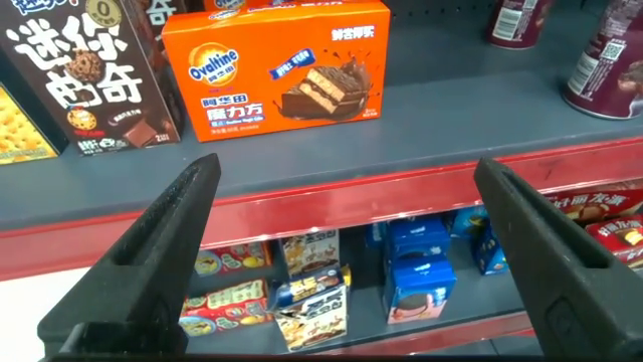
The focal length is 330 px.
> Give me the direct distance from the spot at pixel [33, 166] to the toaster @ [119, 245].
I can't spot any toaster.
> distance from camera to the orange box @ [276, 65]?
27.1 centimeters
> From the camera's point of view, is the spot at pixel [194, 124] more than 60 centimeters away? Reply YES or NO.
NO
> Give me the range from the camera to the spot at pixel [505, 201].
10.6 centimeters
